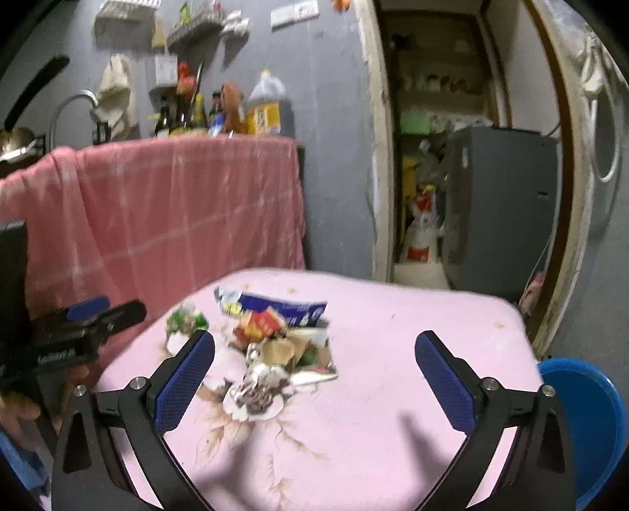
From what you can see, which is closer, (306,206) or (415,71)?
(306,206)

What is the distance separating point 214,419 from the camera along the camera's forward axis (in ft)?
0.462

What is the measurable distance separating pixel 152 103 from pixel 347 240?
903 mm

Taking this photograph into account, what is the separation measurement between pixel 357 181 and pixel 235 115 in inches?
15.94

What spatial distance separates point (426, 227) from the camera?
1.473 m

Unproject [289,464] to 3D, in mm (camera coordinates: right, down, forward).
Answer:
(-16, 130, 109)

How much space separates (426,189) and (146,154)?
5.206ft

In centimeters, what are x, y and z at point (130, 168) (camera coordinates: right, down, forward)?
(-23.3, -11.3, 22.7)

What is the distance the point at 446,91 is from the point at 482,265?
4.653 feet

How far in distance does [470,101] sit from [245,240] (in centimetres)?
197.1

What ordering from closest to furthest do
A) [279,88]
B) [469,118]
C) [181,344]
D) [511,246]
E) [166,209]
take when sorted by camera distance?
[181,344] → [166,209] → [279,88] → [511,246] → [469,118]

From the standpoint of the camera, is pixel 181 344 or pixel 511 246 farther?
pixel 511 246

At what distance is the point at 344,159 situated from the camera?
2.178ft

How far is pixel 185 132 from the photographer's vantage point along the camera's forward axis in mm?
582

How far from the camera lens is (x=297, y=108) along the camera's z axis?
2.119 feet

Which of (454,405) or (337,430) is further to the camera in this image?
(337,430)

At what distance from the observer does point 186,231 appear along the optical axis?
1.118 feet

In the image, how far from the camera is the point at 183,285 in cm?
35.0

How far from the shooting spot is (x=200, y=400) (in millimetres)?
158

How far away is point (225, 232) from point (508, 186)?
1085 mm

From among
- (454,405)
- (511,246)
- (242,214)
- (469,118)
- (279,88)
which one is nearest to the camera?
(454,405)

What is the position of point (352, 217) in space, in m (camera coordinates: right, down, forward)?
(0.114, -0.114, 0.722)

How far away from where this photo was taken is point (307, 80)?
0.598 m
